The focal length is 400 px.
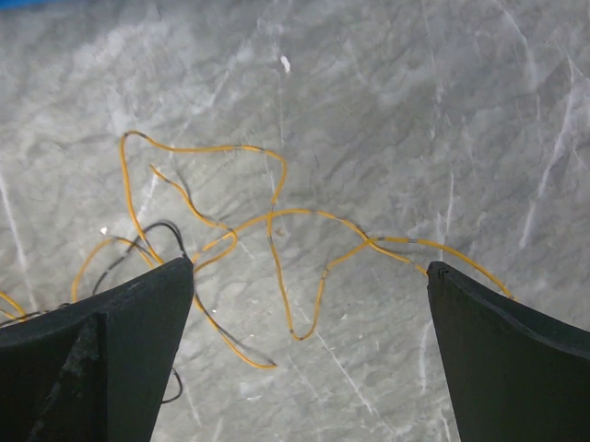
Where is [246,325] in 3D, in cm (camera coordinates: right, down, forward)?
(-2.7, 6.0, 23.1)

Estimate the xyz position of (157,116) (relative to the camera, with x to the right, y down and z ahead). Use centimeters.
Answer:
(-6.8, -5.2, 20.3)

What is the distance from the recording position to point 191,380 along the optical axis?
0.243 metres

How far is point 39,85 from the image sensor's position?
0.203 metres

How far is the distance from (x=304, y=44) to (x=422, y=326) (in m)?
0.163

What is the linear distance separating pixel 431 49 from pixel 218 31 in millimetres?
102

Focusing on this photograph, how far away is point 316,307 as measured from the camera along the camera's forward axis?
0.225 meters

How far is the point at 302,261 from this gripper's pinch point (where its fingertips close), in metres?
0.069

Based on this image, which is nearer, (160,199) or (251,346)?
(160,199)

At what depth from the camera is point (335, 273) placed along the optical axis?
0.219 meters

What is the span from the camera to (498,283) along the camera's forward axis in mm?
214

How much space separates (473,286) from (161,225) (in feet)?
0.537

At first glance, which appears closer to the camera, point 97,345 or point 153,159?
point 97,345

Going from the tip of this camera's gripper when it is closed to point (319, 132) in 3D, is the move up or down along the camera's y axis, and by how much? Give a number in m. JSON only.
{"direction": "up", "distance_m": 0.062}

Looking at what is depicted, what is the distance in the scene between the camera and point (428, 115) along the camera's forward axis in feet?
0.636

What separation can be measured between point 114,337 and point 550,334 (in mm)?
95

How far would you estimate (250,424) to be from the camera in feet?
0.817

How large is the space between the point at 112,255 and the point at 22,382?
16.5 centimetres

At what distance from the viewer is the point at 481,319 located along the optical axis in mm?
94

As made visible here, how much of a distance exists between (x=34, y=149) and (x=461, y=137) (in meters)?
0.217

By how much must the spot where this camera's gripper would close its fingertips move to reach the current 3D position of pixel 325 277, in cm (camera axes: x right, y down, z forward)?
(1.2, 1.3, 7.1)

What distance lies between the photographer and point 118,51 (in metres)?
0.196

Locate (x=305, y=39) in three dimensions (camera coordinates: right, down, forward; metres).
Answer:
(0.005, -0.086, 0.189)

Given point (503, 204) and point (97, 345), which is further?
point (503, 204)

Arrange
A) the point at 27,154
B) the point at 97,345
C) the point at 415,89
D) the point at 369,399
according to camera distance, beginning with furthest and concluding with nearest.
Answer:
the point at 369,399, the point at 27,154, the point at 415,89, the point at 97,345

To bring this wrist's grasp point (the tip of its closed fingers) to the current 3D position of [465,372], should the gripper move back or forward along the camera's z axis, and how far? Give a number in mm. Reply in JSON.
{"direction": "back", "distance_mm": 44}

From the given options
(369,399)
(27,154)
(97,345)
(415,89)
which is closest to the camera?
(97,345)
